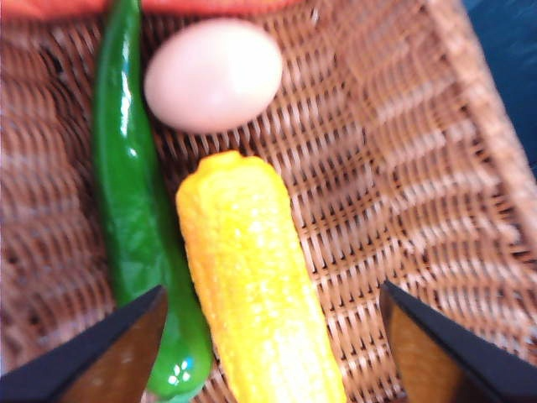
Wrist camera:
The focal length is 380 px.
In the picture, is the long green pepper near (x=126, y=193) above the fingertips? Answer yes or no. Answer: yes
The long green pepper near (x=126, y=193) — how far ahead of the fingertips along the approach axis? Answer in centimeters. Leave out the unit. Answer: 4.3
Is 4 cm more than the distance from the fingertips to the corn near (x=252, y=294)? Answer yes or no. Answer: yes
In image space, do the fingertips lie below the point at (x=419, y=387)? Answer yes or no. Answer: no
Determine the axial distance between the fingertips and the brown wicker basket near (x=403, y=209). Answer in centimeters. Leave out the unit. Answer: 8.0
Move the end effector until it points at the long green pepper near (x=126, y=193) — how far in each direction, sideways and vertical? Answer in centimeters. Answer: left: 6.2, then up: 1.9
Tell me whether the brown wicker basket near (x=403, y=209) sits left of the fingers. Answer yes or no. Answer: no
